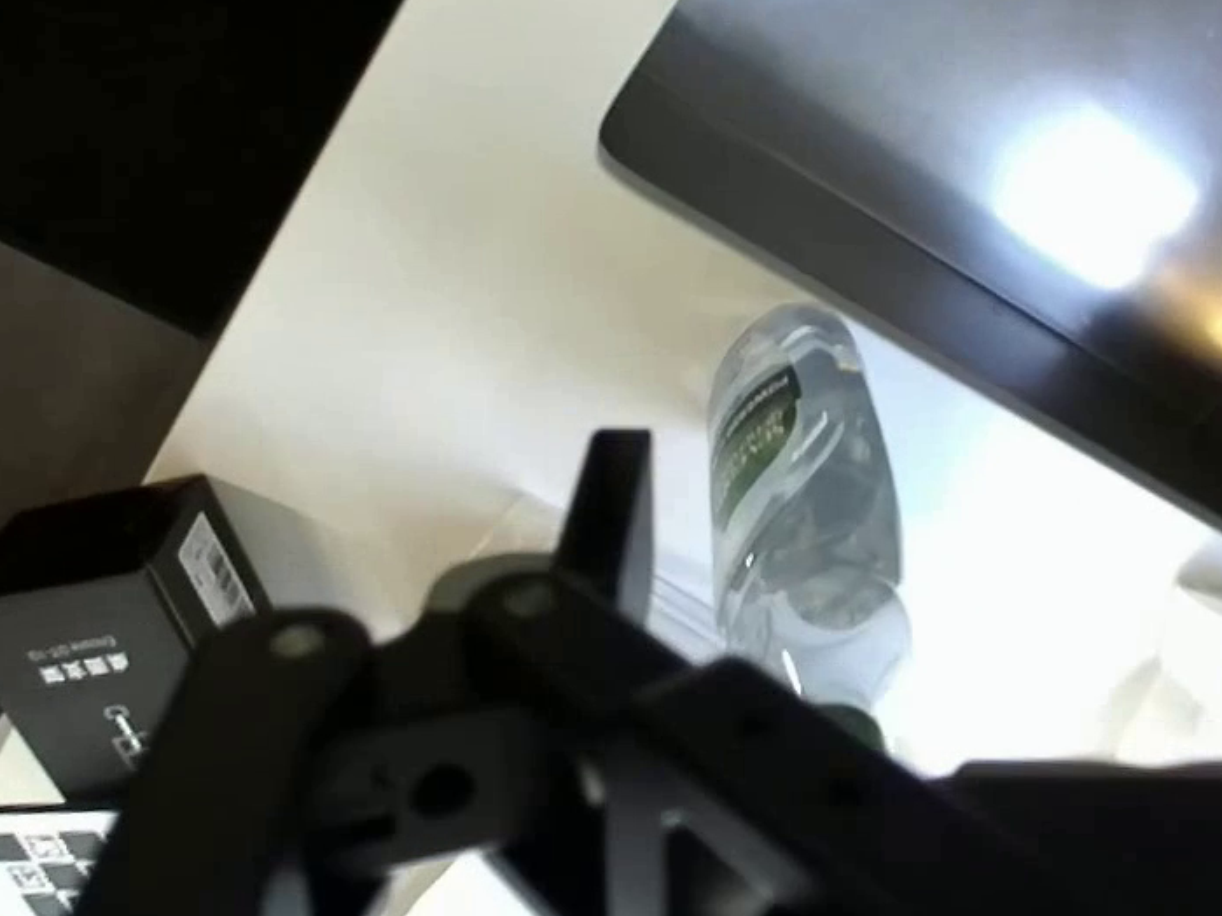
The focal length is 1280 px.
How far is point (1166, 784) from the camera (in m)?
0.096
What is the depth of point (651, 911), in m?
0.098
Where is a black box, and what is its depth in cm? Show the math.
Position in the image: (90, 661)
Edge pixels: (8, 718), (208, 482)
Size in pixels = sqrt((208 - 8)**2 + (718 - 482)**2) = 309 px
True size ~ 12.0 cm
Distance from the camera = focal length * true size / size in pixels = 1280 * 12.0 / 309 = 49.7 cm
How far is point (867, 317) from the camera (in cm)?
53.5
